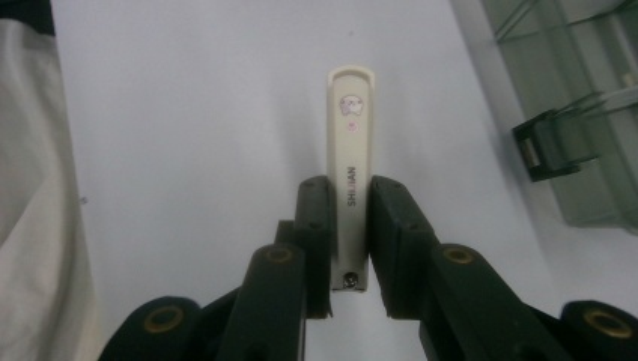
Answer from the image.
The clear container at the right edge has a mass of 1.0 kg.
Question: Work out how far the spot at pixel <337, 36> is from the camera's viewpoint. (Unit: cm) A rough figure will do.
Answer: 16

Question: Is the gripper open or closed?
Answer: Closed around an object

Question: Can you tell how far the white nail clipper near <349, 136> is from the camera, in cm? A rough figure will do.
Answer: 8

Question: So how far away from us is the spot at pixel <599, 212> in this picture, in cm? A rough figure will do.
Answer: 13

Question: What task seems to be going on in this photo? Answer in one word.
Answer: Grasping

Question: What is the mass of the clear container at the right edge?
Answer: The clear container has a mass of 1.0 kg.

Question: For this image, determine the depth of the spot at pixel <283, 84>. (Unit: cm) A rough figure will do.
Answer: 16

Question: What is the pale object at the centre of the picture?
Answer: It is a cream-white nail clipper.

